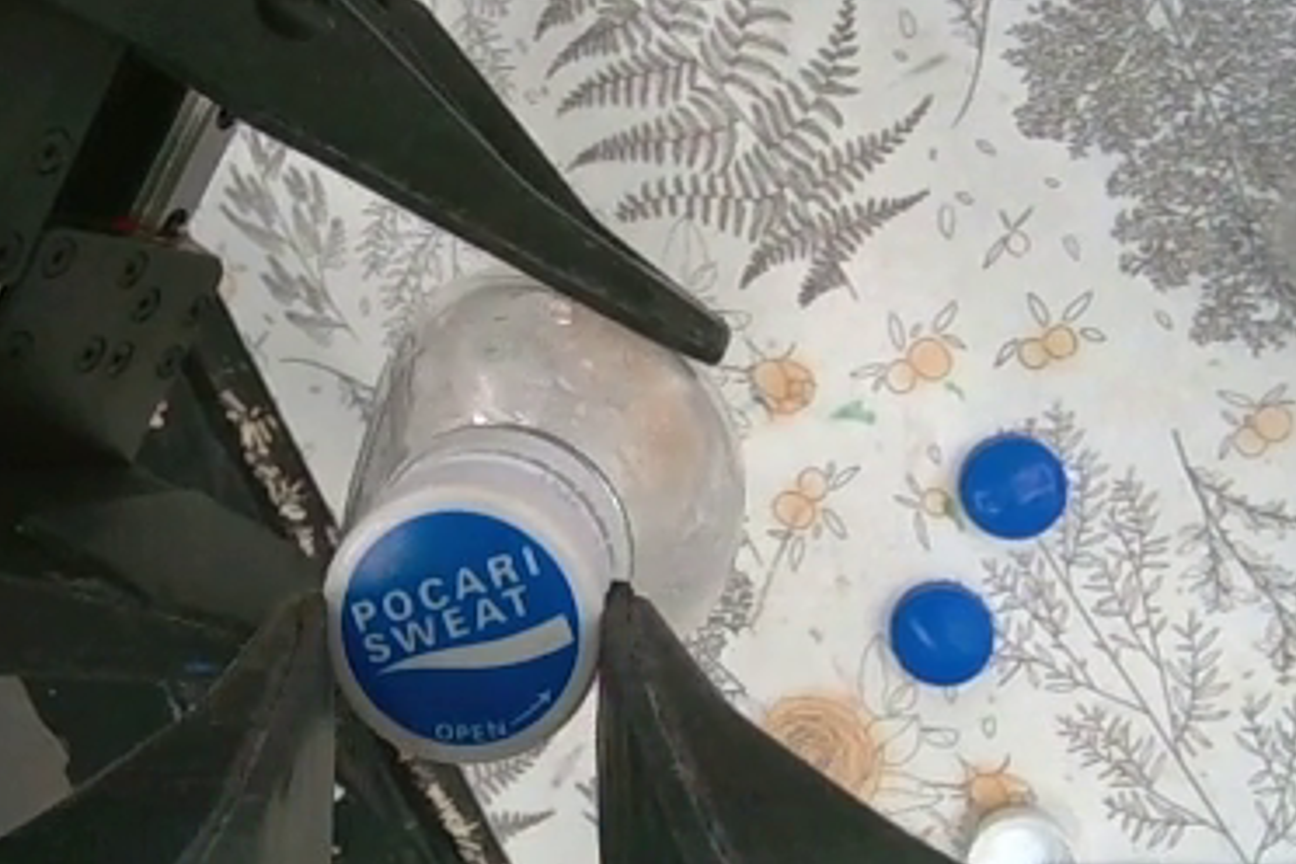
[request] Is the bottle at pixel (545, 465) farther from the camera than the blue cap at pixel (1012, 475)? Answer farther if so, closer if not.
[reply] closer
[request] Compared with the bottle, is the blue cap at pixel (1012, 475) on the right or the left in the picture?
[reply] right
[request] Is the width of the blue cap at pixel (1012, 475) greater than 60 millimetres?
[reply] nope
